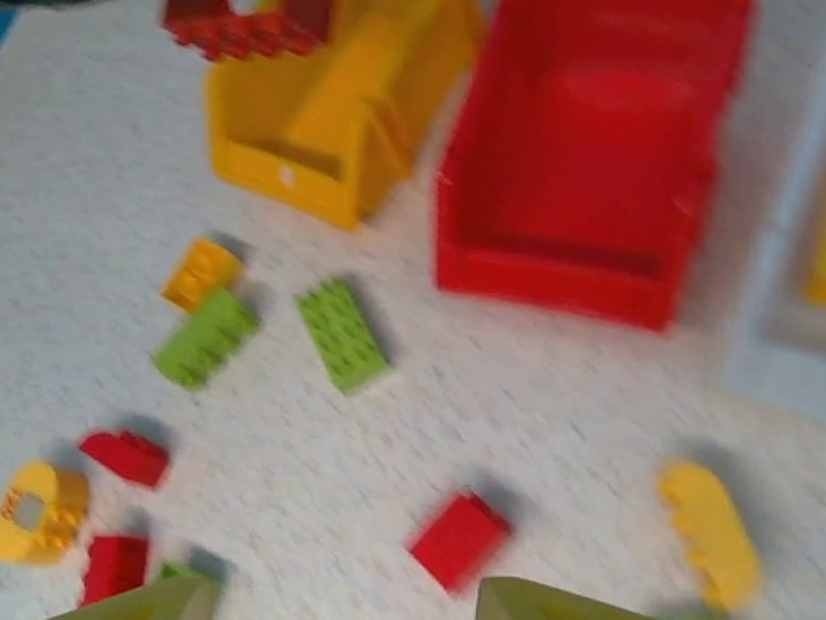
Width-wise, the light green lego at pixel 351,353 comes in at 3 cm.
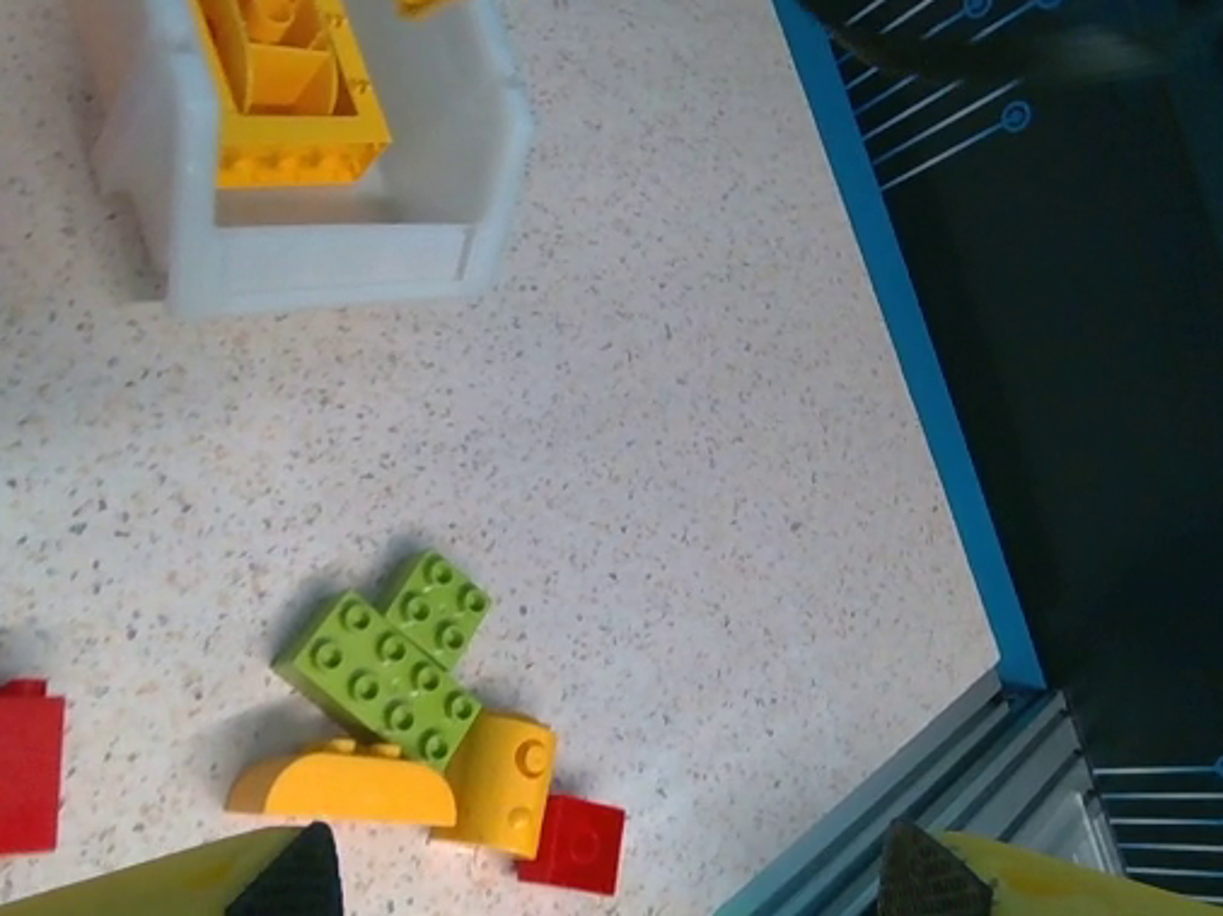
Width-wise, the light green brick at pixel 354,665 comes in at 3 cm.
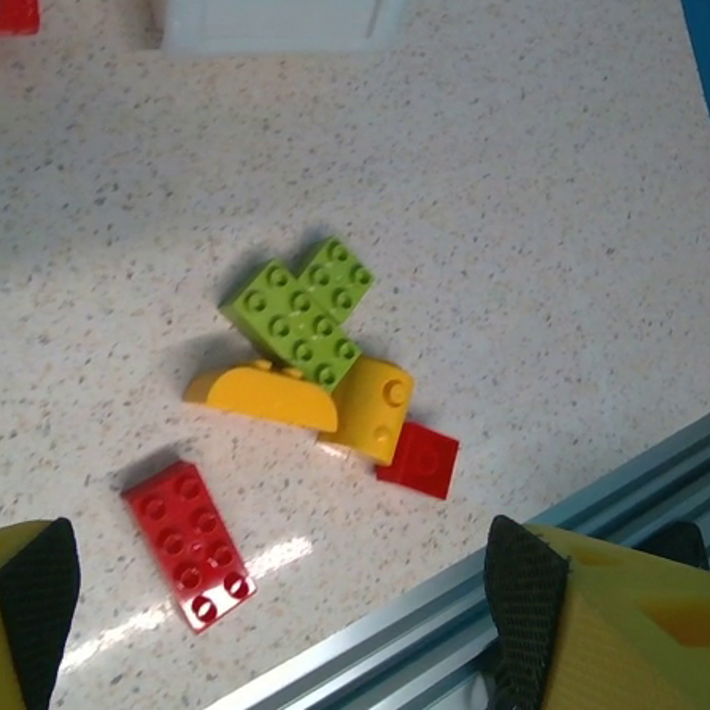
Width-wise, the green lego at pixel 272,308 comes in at 3 cm.
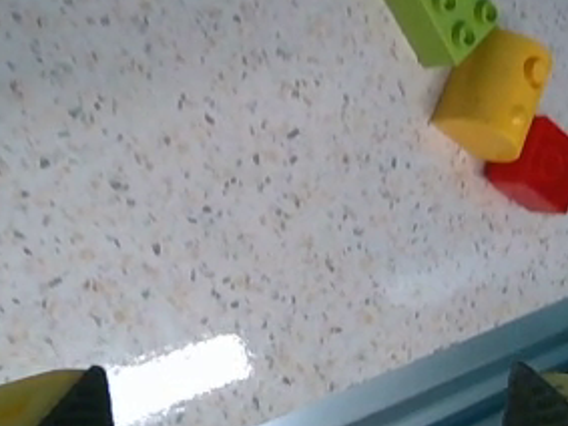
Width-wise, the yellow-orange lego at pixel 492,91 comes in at 4 cm.
